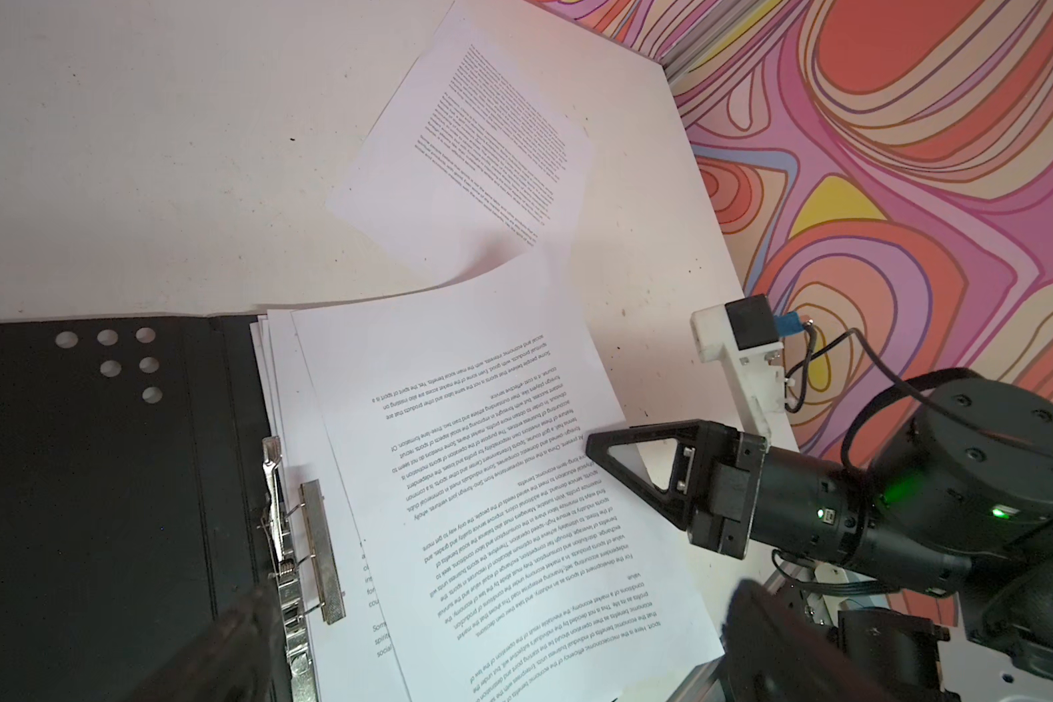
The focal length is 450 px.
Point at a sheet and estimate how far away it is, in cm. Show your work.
Location: (463, 185)
Edges: (387, 106), (573, 229)
Size in the image = √((573 - 387)² + (229 - 106)²) = 223 px
Real size ≈ 21.2 cm
Distance from the camera = focal length × real size / size in the image = 450 × 21.2 / 223 = 42.8 cm
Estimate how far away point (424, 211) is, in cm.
36.9
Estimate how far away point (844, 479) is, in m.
0.263
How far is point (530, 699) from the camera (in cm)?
30.6
